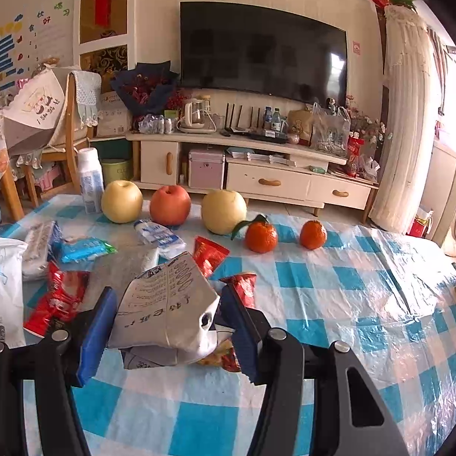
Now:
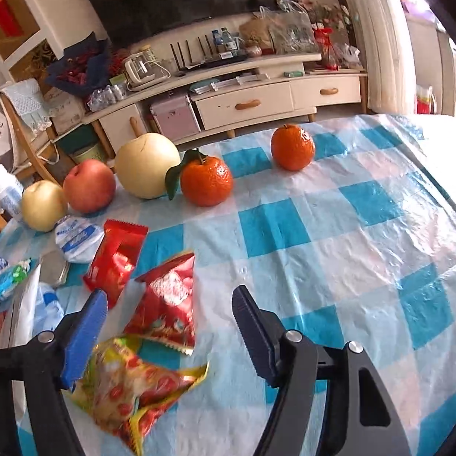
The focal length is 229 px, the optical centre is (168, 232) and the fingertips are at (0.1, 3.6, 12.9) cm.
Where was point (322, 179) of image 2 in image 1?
[324, 258]
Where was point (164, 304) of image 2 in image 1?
[245, 294]
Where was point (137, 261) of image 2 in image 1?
[214, 269]
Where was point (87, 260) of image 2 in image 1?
[169, 258]
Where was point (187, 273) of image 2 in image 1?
[253, 284]
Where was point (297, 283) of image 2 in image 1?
[305, 305]
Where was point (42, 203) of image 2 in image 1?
[129, 200]
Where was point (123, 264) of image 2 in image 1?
[207, 268]
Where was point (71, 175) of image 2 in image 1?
[163, 192]
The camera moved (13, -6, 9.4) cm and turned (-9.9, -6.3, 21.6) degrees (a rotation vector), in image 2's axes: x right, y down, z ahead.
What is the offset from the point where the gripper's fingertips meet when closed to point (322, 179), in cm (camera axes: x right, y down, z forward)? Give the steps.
In image 1: (324, 258)
Lens distortion: too large to triangulate
Depth ~ 19.6 cm
Right of the camera ~ 16.1 cm
Down from the camera ~ -5.6 cm
From the fingertips = (right, down, depth) - fingertips = (16.1, -5.6, 19.6) - (0.1, 3.6, 12.9) = (16.0, -9.2, 6.7) cm
Would the fingertips close on that exact spot? no
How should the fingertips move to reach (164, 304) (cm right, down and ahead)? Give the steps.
In image 1: (245, 294)
Lens distortion: too large to triangulate
Depth ~ 14.8 cm
Right of the camera ~ -0.3 cm
Down from the camera ~ 4.8 cm
From the fingertips = (right, down, depth) - fingertips = (-0.3, 4.8, 14.8) - (0.1, 3.6, 12.9) = (-0.4, 1.2, 1.9) cm
Would the fingertips close on that exact spot? no
